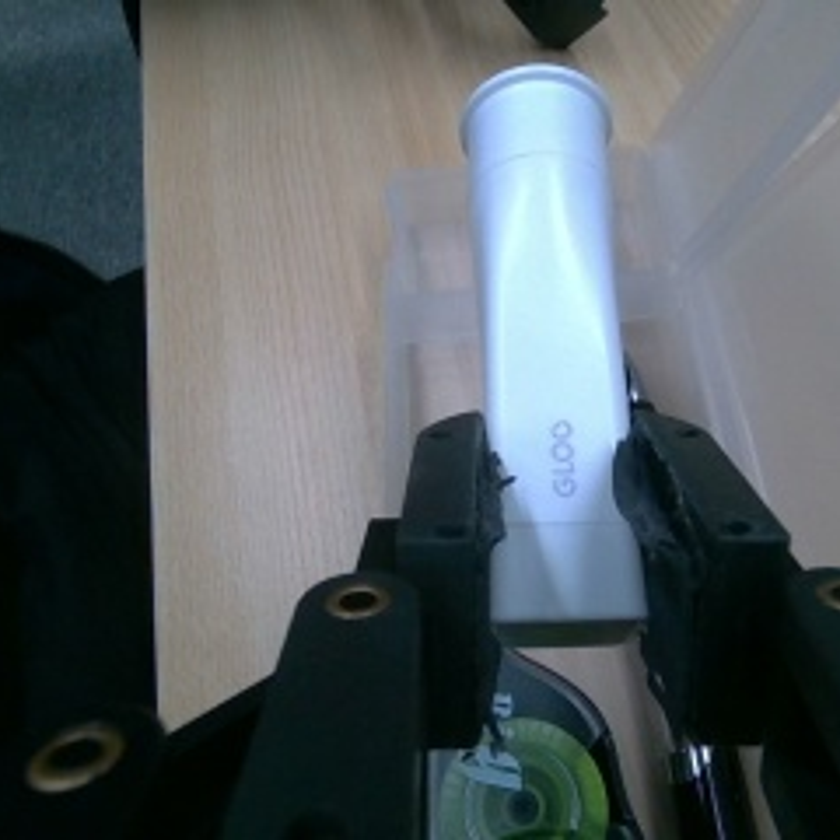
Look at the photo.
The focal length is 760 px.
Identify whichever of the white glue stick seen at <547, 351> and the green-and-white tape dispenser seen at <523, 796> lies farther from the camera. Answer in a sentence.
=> Comparing how far the white glue stick seen at <547, 351> and the green-and-white tape dispenser seen at <523, 796> are from the camera, the farther is the green-and-white tape dispenser.
